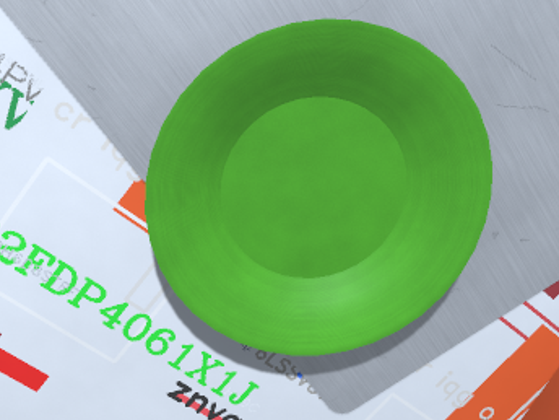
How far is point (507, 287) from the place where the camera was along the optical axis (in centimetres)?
39.7

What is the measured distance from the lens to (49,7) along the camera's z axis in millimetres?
314

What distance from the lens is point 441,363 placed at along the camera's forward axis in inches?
16.11

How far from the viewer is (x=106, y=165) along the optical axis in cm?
34.2

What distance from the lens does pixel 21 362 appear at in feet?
1.21

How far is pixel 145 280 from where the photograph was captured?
36.5 cm

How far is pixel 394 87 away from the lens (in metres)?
0.34

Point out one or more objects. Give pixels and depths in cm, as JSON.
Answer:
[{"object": "plate", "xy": [319, 188], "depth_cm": 35.7}]

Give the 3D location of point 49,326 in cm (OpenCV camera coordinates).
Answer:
(-12.2, 6.1, 36.6)

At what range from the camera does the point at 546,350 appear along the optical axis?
0.42 metres
